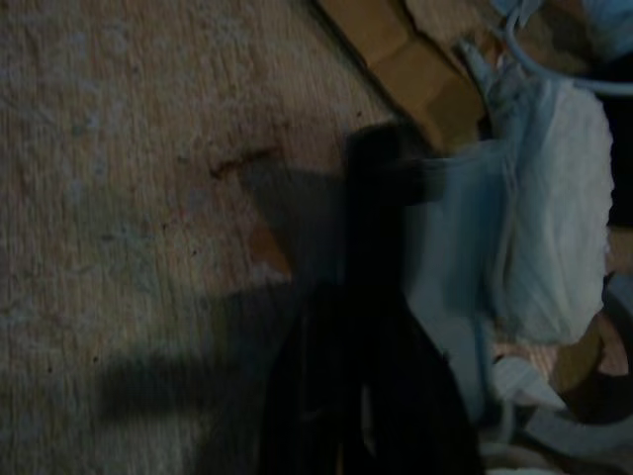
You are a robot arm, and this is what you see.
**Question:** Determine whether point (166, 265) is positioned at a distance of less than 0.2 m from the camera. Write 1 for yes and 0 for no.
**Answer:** 1

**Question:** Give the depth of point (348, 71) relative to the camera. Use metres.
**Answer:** Approx. 0.148 m.

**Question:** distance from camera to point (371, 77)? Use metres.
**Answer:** Approx. 0.148 m.

